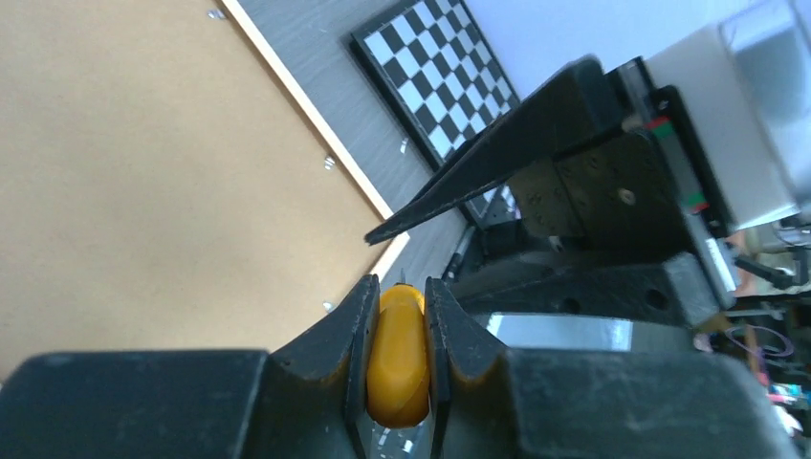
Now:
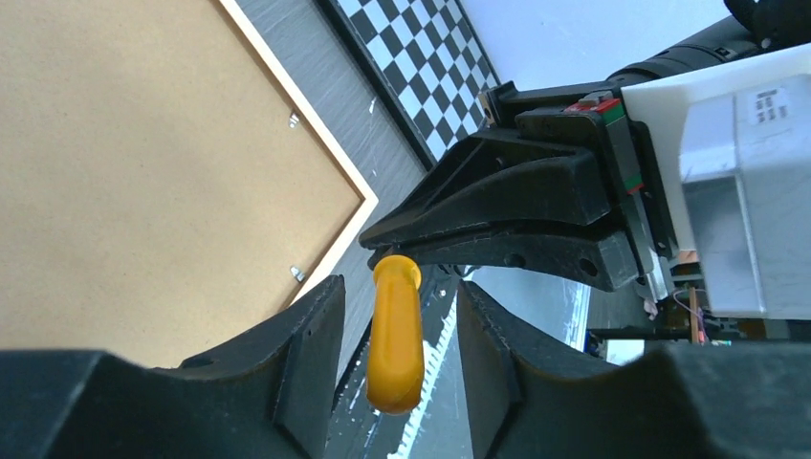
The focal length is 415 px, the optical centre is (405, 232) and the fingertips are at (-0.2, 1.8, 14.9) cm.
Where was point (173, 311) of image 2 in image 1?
[215, 343]
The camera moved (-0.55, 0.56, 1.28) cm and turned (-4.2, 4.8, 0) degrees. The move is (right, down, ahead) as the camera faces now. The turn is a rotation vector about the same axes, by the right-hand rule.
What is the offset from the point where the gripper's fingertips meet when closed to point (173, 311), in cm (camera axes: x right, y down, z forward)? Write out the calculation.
Same point in image 1: (215, 343)
Lens distortion: small
With the camera's turn undone = (215, 343) rotated by (4.2, -4.8, 0) degrees = (175, 315)
Shift in y = 315 - 311 = 4 px, too small to triangulate
Depth by eye ≈ 30.2 cm
Right of the camera = (x - centre x) * depth / focal length = (173 - 405) * 30.2 / 415 = -16.9 cm
Down from the camera = (y - centre y) * depth / focal length = (311 - 232) * 30.2 / 415 = 5.7 cm
Offset = (right, down, depth) - fingertips = (-16.9, 5.7, 30.2) - (-0.2, 1.8, 14.9) = (-16.7, 3.9, 15.3) cm
Between the fingers? no
